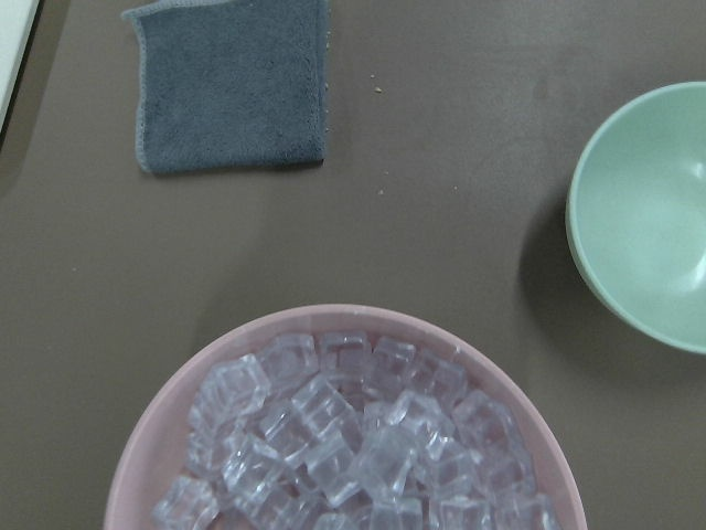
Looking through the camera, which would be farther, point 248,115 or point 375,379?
point 248,115

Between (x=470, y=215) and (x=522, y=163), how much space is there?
0.046 meters

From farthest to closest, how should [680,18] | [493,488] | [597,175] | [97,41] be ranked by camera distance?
[97,41] → [680,18] → [597,175] → [493,488]

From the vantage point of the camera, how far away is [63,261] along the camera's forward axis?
343 mm

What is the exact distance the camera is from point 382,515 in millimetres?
246

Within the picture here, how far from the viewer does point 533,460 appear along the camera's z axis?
23.5cm

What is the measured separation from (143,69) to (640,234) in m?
0.336

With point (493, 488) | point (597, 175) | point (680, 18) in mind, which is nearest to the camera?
point (493, 488)

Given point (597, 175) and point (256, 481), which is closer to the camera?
point (256, 481)

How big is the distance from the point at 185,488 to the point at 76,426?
0.120m

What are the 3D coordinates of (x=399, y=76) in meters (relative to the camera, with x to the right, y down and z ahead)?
(0.030, -0.122, 0.334)

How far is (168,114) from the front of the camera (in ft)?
1.103

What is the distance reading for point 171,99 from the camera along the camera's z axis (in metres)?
0.338

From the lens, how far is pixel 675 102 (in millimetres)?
267

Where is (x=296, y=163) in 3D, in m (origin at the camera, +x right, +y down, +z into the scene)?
(-0.038, -0.065, 0.334)

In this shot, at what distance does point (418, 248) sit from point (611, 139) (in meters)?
0.122

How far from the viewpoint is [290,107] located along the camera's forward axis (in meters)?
0.325

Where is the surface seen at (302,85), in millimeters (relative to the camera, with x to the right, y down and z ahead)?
(-33, -113, 325)

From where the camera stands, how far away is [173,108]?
33.7 centimetres

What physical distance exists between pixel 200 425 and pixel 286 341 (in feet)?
0.194

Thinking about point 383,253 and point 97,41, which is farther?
point 97,41

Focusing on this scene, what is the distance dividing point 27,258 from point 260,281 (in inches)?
6.47

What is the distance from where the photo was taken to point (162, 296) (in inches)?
13.10
